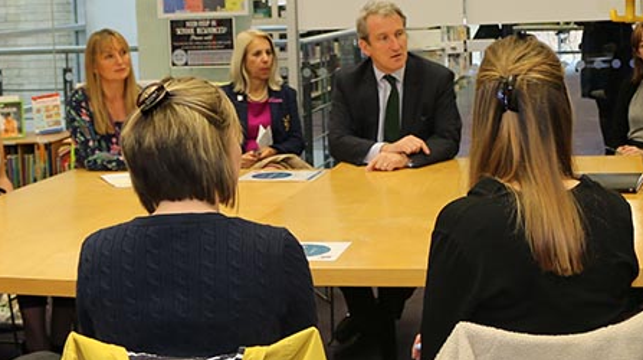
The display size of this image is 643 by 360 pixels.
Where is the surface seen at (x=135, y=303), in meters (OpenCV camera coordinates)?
(-0.32, 0.22, 2.26)

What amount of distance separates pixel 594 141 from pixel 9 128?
10.9 ft

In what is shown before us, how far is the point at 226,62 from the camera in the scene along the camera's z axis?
25.3ft

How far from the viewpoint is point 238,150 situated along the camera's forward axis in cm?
252

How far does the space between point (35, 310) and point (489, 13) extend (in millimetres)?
3473

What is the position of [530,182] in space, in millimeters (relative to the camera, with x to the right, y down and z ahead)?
(395, 4, 2448)

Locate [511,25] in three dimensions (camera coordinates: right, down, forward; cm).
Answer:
(106, -86, 724)

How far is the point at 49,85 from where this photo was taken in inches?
338

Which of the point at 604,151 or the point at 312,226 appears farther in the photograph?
the point at 604,151

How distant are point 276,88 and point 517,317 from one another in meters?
3.63

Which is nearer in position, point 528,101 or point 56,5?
point 528,101

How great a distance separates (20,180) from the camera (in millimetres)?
6867

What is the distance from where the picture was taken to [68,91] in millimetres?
8495

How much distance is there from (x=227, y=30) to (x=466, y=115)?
1.50 meters

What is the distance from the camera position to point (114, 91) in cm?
534

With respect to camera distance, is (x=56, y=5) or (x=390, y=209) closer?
(x=390, y=209)

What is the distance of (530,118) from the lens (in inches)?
98.5

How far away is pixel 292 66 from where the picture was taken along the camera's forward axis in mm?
7493

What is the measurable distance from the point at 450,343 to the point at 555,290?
1.58 feet

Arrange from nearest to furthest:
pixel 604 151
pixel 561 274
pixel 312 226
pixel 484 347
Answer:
pixel 484 347 → pixel 561 274 → pixel 312 226 → pixel 604 151

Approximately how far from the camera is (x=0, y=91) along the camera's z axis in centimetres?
846

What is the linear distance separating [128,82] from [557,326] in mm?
3262

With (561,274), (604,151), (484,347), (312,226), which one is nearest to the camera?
(484,347)
